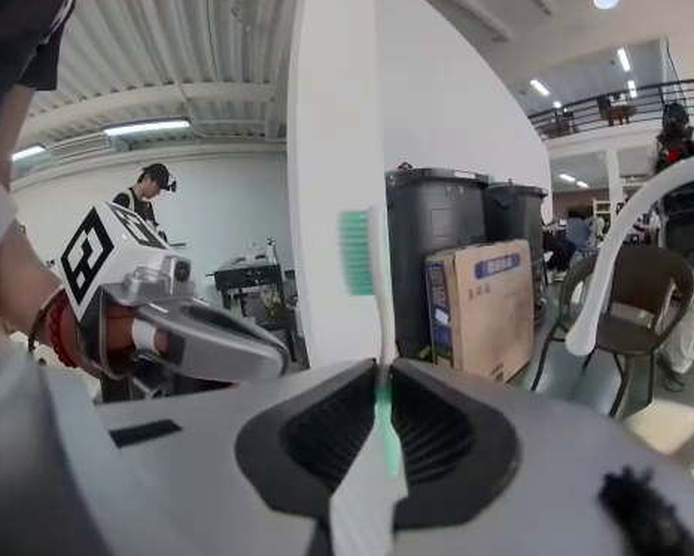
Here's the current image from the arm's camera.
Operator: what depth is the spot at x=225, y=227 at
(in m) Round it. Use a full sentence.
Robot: From the lens, the spot at x=225, y=227 is about 3.61 m away.
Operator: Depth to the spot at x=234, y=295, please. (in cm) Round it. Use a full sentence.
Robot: Along the camera's viewing axis, the spot at x=234, y=295 is 356 cm out.
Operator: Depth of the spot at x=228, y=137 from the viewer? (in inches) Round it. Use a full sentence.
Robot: From the lens, the spot at x=228, y=137 is about 129 in away.
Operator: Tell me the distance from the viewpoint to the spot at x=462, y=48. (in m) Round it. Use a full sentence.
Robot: Seen from the camera, the spot at x=462, y=48 lies at a depth of 1.58 m.
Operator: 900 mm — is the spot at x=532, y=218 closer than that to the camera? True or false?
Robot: False
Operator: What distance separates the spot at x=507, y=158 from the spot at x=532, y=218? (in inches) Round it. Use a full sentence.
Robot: The real-world distance between the spot at x=507, y=158 and the spot at x=532, y=218 is approximately 58 in.
